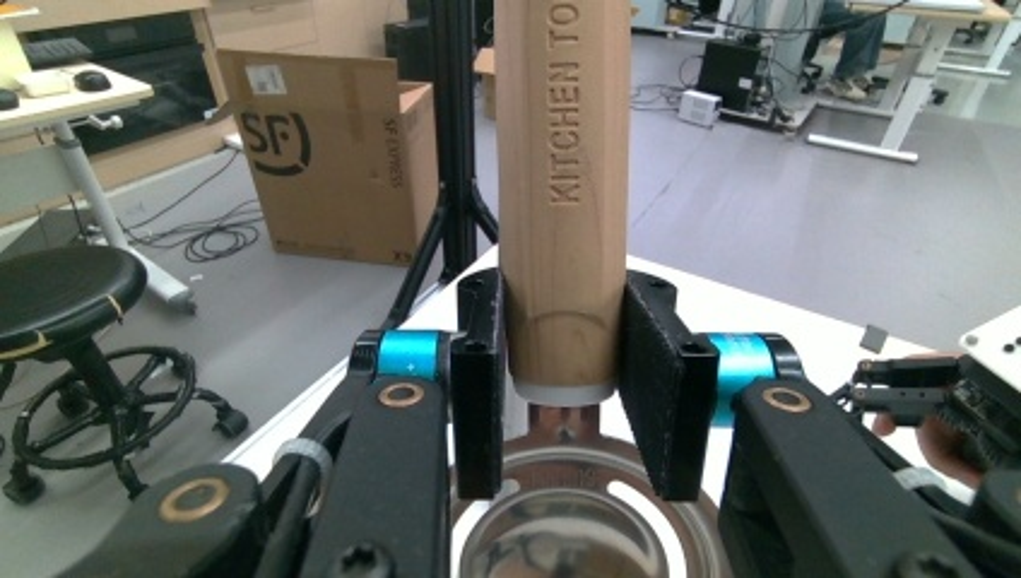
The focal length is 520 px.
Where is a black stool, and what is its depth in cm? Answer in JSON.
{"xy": [73, 287], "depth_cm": 89.6}
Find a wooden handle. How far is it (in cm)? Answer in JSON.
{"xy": [562, 46], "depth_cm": 8.4}
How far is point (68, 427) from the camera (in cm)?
106.5
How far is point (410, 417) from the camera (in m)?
0.063
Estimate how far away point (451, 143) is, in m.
1.376
